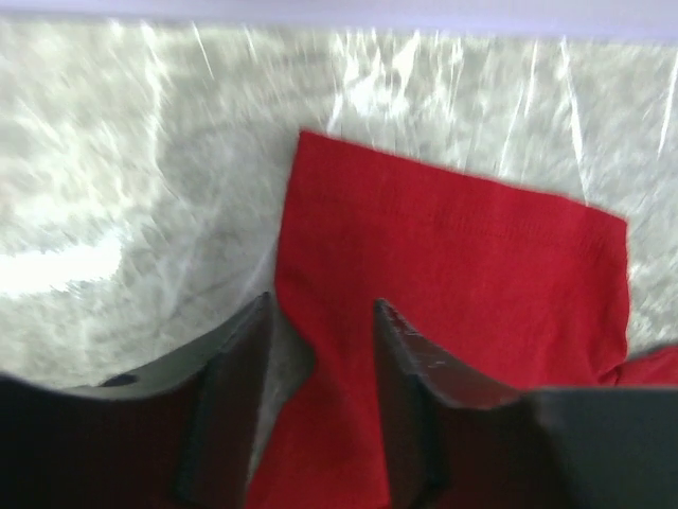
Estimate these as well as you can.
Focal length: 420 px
<question>Is the spot at pixel [622, 171] further away from the camera than the spot at pixel [456, 63]? Write 1 for yes and 0 for no.</question>
<answer>1</answer>
<question>Quick check: how far is the large dark red cloth t-shirt at [456, 276] from the spot at pixel [84, 330] (mm)? A rough figure will do.</question>
<answer>152mm</answer>
<question>Tell me how far into the scene the large dark red cloth t-shirt at [456, 276] sits, measured from the camera. Answer in mm. A rough figure will do.</question>
<answer>193mm</answer>
<question>does the camera sit more than 300mm from the spot at pixel [601, 363]
Write 1 for yes and 0 for no.</question>
<answer>0</answer>
